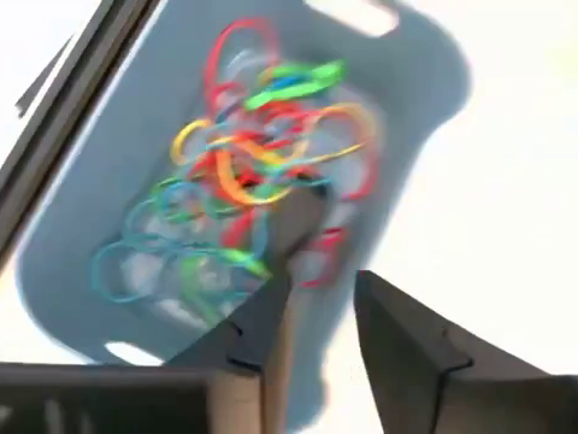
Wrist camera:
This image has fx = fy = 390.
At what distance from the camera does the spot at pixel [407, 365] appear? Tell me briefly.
Estimated at 71 mm.
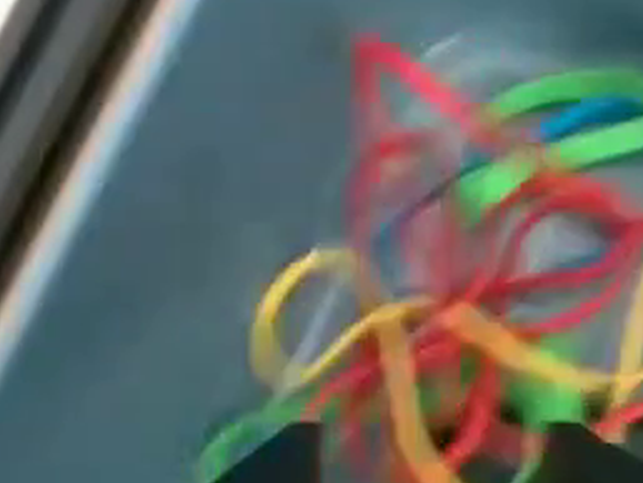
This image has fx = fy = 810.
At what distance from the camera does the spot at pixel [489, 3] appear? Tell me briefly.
Estimated at 170 mm.
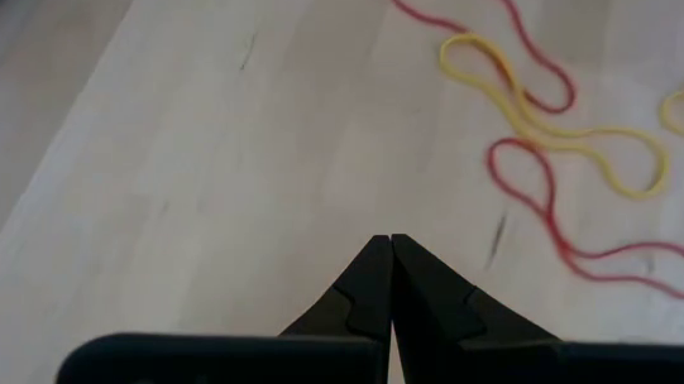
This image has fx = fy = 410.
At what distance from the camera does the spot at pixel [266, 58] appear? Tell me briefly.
Estimated at 234 mm.
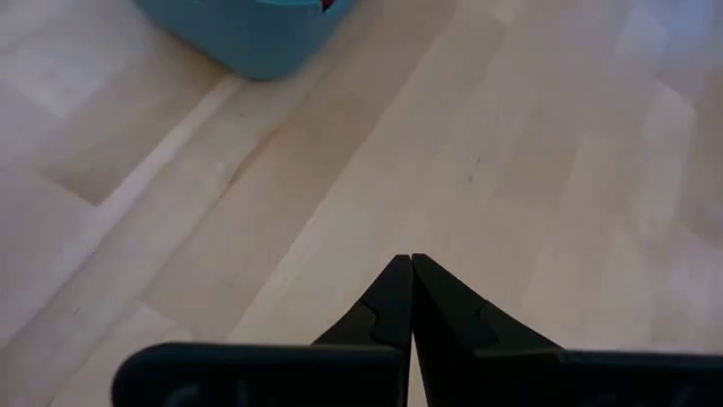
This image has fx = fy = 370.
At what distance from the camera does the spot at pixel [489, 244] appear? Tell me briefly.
Estimated at 239 mm.
